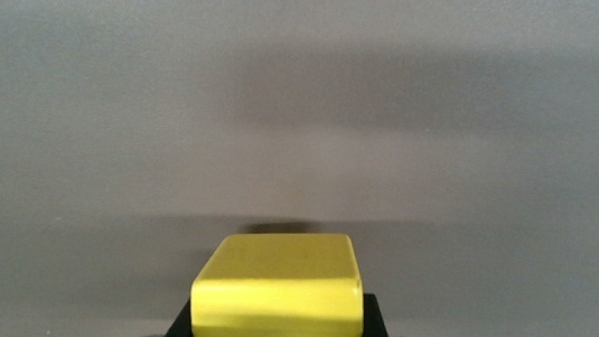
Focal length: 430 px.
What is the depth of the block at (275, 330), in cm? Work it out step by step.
Actual size ~ 5.0 cm
Endpoints: (194, 330), (361, 330)
Size in pixels = 361 - 194 = 167 px
Depth = focal length * actual size / size in pixels = 430 * 5.0 / 167 = 12.9 cm
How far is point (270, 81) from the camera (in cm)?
16.6
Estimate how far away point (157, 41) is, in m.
0.159
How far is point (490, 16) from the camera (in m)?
0.163
